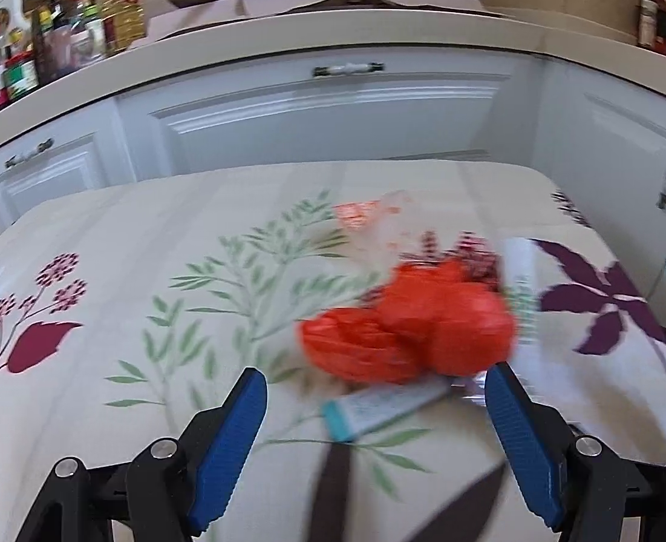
- the floral tablecloth seen at <98, 308> depth from viewpoint: 24.9 cm
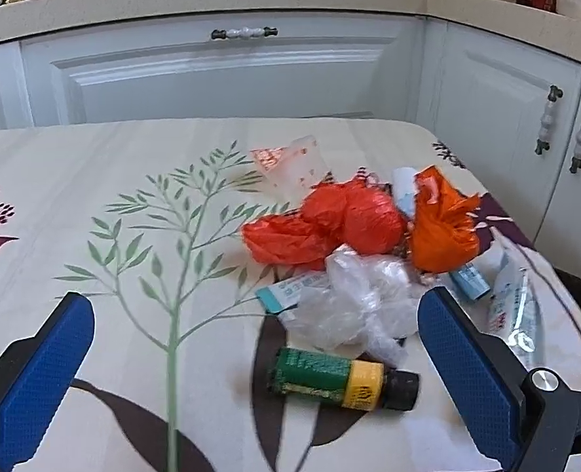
- the small bottle seen at <341, 381> depth from viewpoint: 17.4 cm
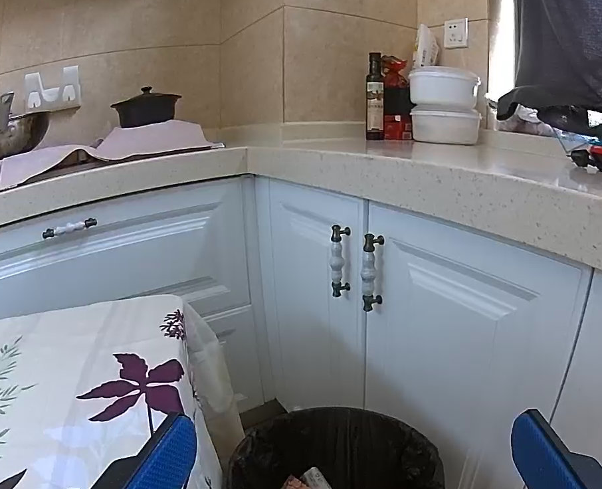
- the surface at <193, 110> depth from viewpoint: 137.1 cm
